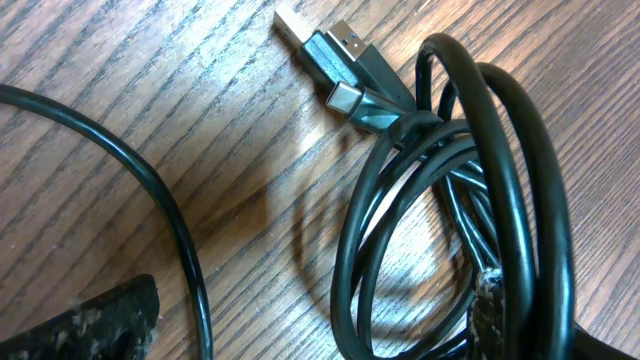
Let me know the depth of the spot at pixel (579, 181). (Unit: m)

0.156 m

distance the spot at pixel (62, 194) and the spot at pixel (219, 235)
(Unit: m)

0.047 m

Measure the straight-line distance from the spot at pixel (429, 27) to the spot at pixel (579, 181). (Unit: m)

0.108 m

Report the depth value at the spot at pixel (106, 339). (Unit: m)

0.074 m

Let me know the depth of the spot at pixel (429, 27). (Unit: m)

0.121 m

